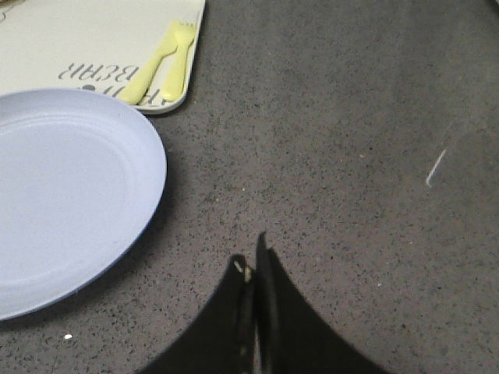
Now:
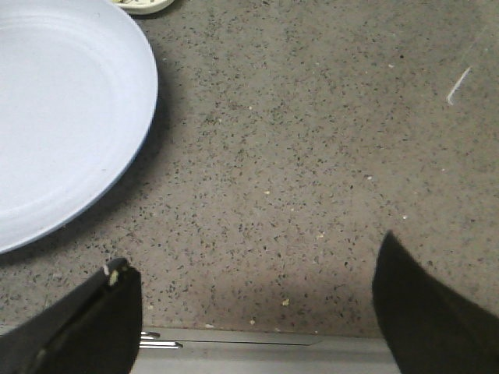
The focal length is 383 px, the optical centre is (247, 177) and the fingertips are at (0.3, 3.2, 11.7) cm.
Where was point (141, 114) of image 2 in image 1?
[150, 194]
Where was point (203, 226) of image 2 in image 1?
[200, 292]
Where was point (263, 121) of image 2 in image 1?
[254, 200]
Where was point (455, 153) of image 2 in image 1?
[421, 228]
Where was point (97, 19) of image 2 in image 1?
[117, 118]
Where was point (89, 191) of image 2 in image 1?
[101, 261]
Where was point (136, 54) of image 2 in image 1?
[148, 146]
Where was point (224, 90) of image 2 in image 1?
[221, 175]
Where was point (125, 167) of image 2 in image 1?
[135, 240]
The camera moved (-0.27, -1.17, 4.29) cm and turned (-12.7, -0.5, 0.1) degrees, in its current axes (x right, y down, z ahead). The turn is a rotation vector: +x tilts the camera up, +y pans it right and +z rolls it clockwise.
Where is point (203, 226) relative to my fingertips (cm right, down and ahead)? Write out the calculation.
In image 1: (200, 292)
Lens distortion: small
With the camera's turn undone = (200, 292) rotated by (12.7, 0.5, -0.1) degrees = (205, 204)
Disparity in y = 204 - 226 = -22 px
Pixels from centre = 204 - 177 = 27 px
Depth = (focal length * move down - pixels from centre * move ahead) / disparity = (383 * (-1.17) - 27 * 4.29) / (-22) = (-448.11 - 115.83) / (-22) = -563.94 / (-22) = 25.6 cm
Right of the camera = (x - centre x) * depth / focal length = (203 - 247) * 25.6 / 383 = -2.9 cm
Down from the camera = (y - centre y) * depth / focal length = (226 - 177) * 25.6 / 383 = 3.3 cm
From the fingertips = (right, down, depth) - fingertips = (-2.9, 3.3, 25.6) - (0.3, 3.2, 11.7) = (-3.2, 0.1, 13.9) cm
Would the fingertips close on that exact spot? no
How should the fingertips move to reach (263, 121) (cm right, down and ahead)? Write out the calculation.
In image 1: (254, 200)
Lens distortion: small
With the camera's turn undone = (254, 200) rotated by (12.7, 0.5, -0.1) degrees = (257, 115)
Disparity in x = 257 - 263 = -6 px, too small to triangulate
Estimated depth: about 28.7 cm
Right of the camera = (x - centre x) * depth / focal length = (263 - 247) * 28.7 / 383 = 1.2 cm
Down from the camera = (y - centre y) * depth / focal length = (121 - 177) * 28.7 / 383 = -4.2 cm
From the fingertips = (right, down, depth) - fingertips = (1.2, -4.2, 28.7) - (0.3, 3.2, 11.7) = (0.9, -7.4, 17.0) cm
Would the fingertips close on that exact spot? no
